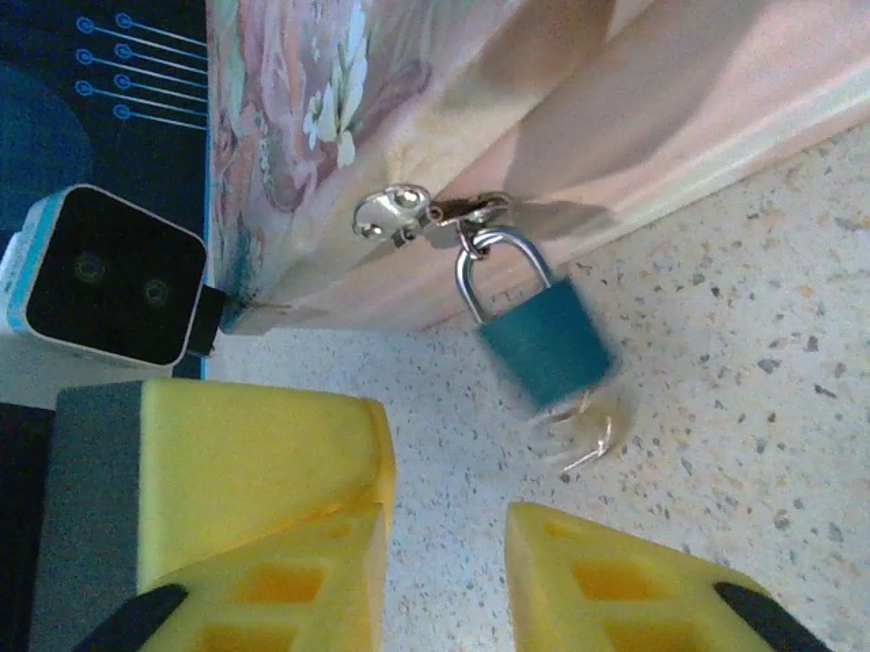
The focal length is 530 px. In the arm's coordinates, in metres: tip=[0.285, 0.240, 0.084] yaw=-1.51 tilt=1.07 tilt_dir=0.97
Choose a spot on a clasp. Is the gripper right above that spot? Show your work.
Clasp: at (408, 211)
Spot straight below the gripper: (685, 482)
Error right in the image ≈ -0.004 m
Error up in the image ≈ 0.057 m
Image right, in the arm's axes = (cos(yaw), sin(yaw)) = (cos(-1.51), sin(-1.51)) = (0.061, -0.998)
Image up, in the arm's axes = (-sin(yaw), cos(yaw)) = (0.998, 0.061)
Move = error right * image right + error up * image up = -0.004 * (0.061, -0.998) + 0.057 * (0.998, 0.061) = (0.057, 0.007) m
Goal = tip + move = (0.285, 0.240) + (0.057, 0.007) = (0.342, 0.247) m
Distance to move = sqrt(0.057^2 + 0.007^2) = 0.057 m
Lined up (within 0.02 m)? 0.057 >= 0.02, so no
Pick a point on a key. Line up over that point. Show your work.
Key: at (582, 432)
Spot straight below the gripper: (685, 482)
Error right in the image ≈ -0.033 m
Error up in the image ≈ 0.011 m
Image right, in the arm's axes = (cos(yaw), sin(yaw)) = (cos(-1.51), sin(-1.51)) = (0.061, -0.998)
Image up, in the arm's axes = (-sin(yaw), cos(yaw)) = (0.998, 0.061)
Move = error right * image right + error up * image up = -0.033 * (0.061, -0.998) + 0.011 * (0.998, 0.061) = (0.009, 0.034) m
Goal = tip + move = (0.285, 0.240) + (0.009, 0.034) = (0.294, 0.274) m
Distance to move = sqrt(0.009^2 + 0.034^2) = 0.035 m
Lined up to begin with (within 0.02 m)? 0.035 >= 0.02, so no
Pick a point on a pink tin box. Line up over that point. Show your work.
Pink tin box: at (449, 122)
Spot straight below the gripper: (685, 482)
Error right in the image ≈ 0.018 m (as if seen from straight overhead; perspective puts the point's pixel left of the landing spot)
Error up in the image ≈ 0.064 m
Image right, in the arm's axes = (cos(yaw), sin(yaw)) = (cos(-1.51), sin(-1.51)) = (0.061, -0.998)
Image up, in the arm's axes = (-sin(yaw), cos(yaw)) = (0.998, 0.061)
Move = error right * image right + error up * image up = 0.018 * (0.061, -0.998) + 0.064 * (0.998, 0.061) = (0.065, -0.014) m
Goal = tip + move = (0.285, 0.240) + (0.065, -0.014) = (0.350, 0.226) m
Distance to move = sqrt(0.065^2 + (-0.014)^2) = 0.066 m
Lined up to begin with (within 0.02 m)? 0.066 >= 0.02, so no
